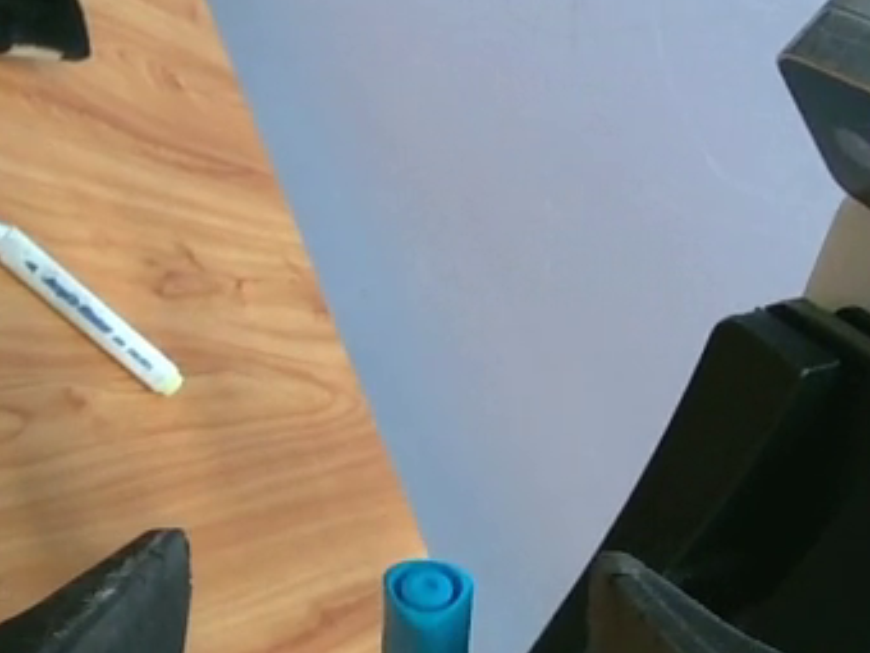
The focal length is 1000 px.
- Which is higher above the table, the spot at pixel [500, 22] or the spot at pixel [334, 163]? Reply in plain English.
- It's the spot at pixel [500, 22].
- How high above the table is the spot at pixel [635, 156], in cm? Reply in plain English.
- Its height is 19.5 cm.
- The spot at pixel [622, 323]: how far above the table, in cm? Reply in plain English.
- Its height is 14.9 cm.
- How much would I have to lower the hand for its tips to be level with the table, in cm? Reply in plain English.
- The tips are 16.0 cm up.
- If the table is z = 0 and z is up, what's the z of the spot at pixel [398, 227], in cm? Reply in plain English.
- It's 4.3 cm up.
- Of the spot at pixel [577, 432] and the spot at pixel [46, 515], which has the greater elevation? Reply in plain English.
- The spot at pixel [577, 432] is higher.
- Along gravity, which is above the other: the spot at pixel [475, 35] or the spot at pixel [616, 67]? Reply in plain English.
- It's the spot at pixel [616, 67].
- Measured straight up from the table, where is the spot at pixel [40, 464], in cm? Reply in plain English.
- Its height is 0.0 cm.
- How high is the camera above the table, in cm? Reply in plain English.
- The camera is at 22.1 cm.
